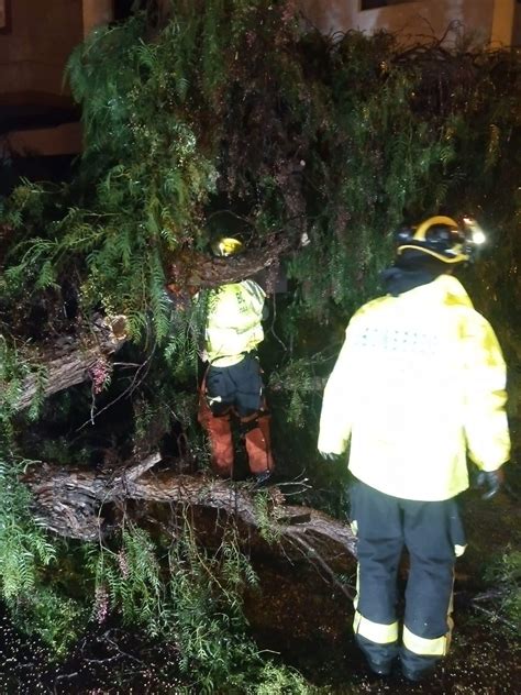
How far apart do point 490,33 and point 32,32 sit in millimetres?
6220

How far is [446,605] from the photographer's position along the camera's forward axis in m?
2.73

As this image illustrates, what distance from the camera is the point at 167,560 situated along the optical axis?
3557 millimetres

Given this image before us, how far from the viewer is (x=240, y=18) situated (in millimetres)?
3104

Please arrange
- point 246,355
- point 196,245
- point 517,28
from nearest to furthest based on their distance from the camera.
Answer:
point 196,245
point 246,355
point 517,28

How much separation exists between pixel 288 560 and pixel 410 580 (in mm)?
1104

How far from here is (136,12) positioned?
332cm

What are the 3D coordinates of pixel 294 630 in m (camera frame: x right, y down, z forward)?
(0.18, 1.52, 3.19)

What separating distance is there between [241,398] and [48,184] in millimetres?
1922

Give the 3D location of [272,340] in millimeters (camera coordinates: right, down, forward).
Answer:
(99, -61, 5090)

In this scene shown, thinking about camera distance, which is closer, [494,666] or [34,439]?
[494,666]

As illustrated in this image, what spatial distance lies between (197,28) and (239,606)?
9.99 ft

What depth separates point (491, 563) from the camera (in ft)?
11.7

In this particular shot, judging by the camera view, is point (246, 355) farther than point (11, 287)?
Yes

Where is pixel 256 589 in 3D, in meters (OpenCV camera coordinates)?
(-0.02, 1.40, 3.44)

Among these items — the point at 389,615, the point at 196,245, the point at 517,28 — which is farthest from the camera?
the point at 517,28

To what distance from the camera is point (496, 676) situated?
9.37 feet

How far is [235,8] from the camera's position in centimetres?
311

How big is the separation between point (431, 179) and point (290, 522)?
7.23 feet

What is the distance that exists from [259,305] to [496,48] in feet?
7.13

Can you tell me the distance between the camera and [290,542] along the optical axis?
12.1ft

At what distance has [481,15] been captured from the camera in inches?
224

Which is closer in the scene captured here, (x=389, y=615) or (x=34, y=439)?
(x=389, y=615)
